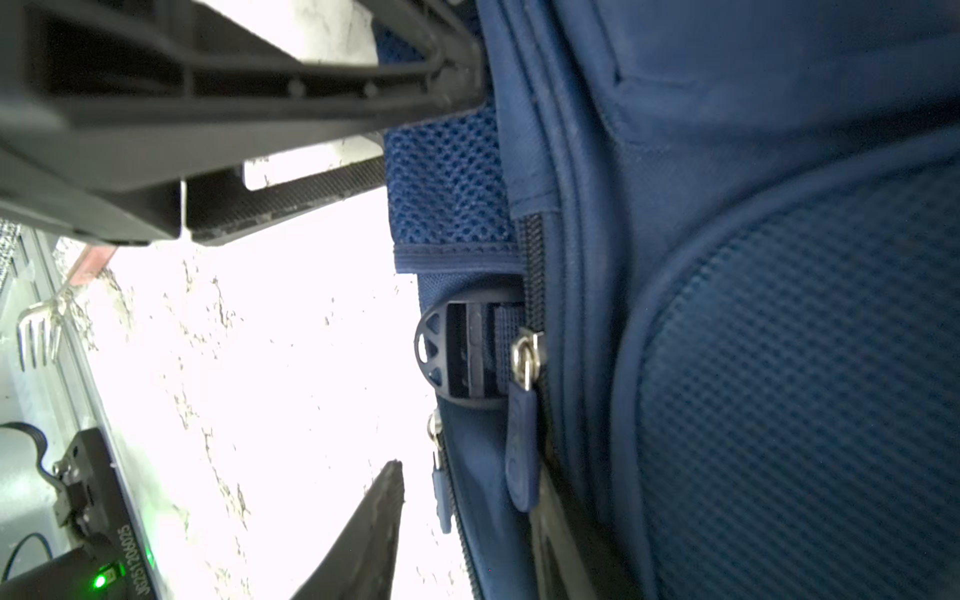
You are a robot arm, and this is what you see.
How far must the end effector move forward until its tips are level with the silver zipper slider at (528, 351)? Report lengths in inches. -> 0.3 inches ahead.
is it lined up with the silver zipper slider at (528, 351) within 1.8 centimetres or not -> No.
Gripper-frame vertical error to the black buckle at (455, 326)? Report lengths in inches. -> You'd move 1.4 inches up.
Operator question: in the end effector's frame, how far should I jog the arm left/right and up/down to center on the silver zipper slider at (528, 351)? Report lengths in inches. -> Go 0.5 inches right and 1.5 inches up.
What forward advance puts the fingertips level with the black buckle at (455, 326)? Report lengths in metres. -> That'd be 0.021 metres.
